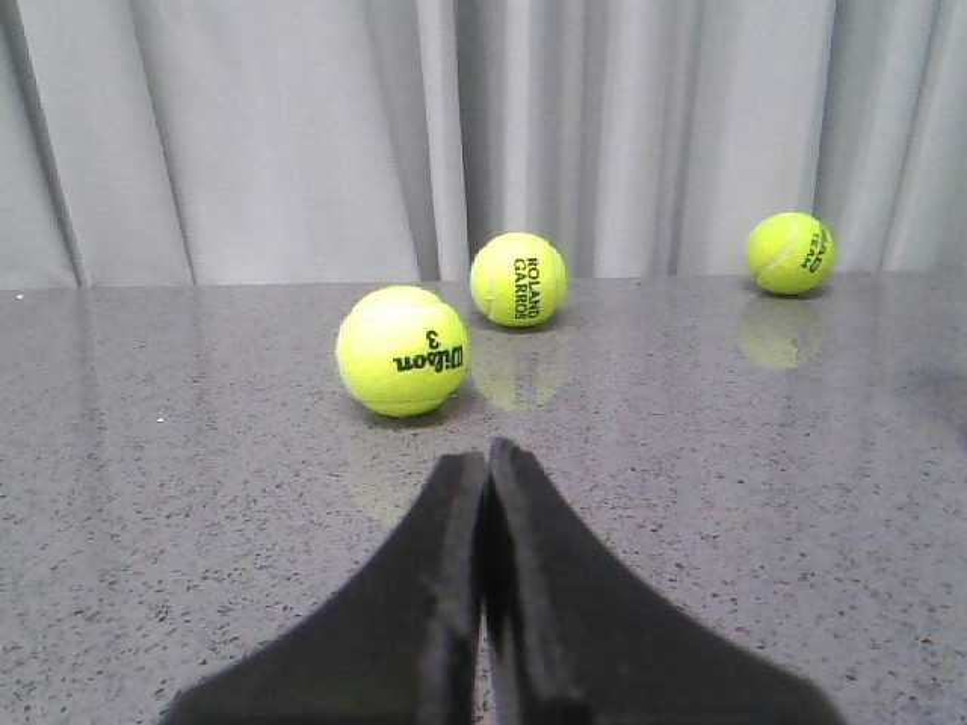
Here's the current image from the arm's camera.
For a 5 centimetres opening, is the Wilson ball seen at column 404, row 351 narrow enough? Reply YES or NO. NO
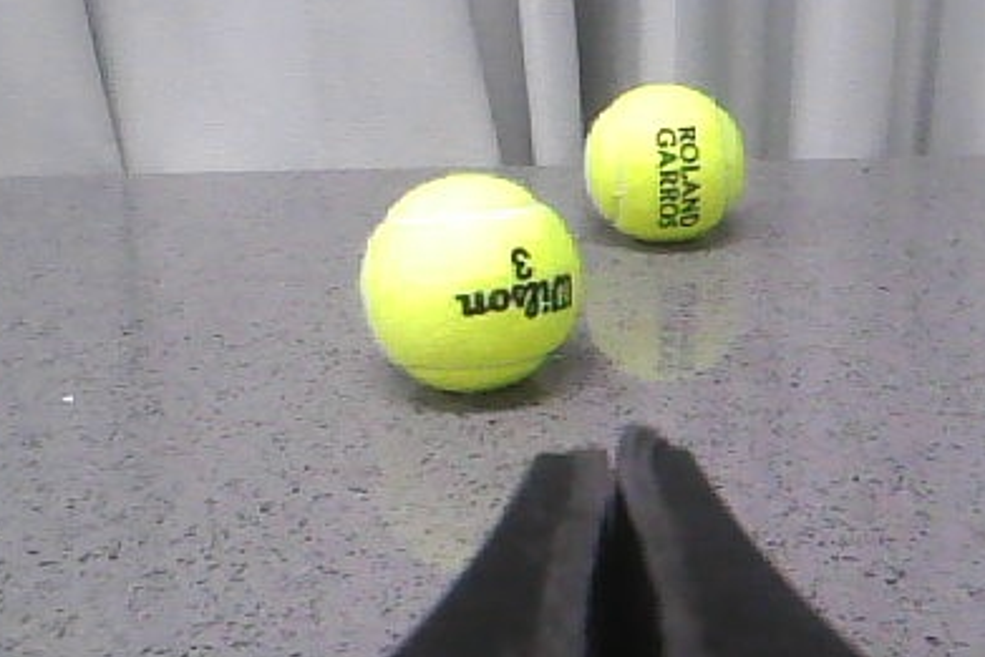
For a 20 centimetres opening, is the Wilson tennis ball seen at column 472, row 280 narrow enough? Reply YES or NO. YES
